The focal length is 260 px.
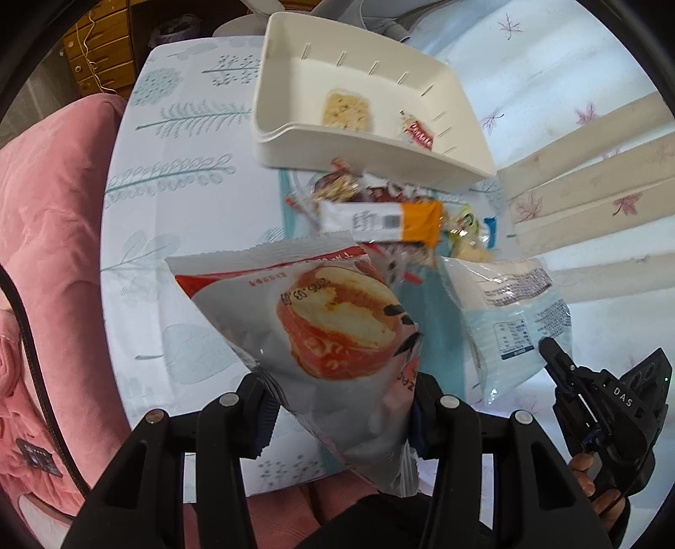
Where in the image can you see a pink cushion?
[51,237]

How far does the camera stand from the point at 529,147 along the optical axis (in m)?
0.339

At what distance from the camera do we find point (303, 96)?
289 mm

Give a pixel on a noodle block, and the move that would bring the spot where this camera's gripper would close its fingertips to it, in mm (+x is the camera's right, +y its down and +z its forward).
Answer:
[347, 111], offset (14, -257, 146)

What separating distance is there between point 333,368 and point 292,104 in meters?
0.342

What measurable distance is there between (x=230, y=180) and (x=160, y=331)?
16.9 centimetres

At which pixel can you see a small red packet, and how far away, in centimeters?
(418, 131), 32.9 centimeters

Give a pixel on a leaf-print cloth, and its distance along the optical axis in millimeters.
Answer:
(190, 178), 228 millimeters

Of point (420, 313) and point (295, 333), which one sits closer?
point (295, 333)

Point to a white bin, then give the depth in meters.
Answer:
(295, 85), 0.287 meters

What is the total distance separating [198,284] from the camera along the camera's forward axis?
0.244 ft

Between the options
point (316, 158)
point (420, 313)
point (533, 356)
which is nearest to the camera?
point (533, 356)

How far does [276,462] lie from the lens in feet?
0.753

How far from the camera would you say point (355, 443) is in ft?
0.258

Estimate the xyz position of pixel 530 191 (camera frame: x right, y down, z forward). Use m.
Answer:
(0.370, -0.181, 0.369)

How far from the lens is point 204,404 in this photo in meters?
0.213

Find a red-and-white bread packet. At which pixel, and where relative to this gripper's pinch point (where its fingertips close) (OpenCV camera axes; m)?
[321,321], offset (-0.005, -0.024, -0.051)

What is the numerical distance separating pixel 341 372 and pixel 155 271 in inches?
8.90

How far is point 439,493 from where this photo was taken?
0.044 m

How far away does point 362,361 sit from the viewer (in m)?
0.080

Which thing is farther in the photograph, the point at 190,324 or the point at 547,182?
the point at 547,182

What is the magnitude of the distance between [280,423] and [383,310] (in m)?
0.213

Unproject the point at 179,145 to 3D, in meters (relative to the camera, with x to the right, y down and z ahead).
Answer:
(-0.179, -0.160, 0.225)
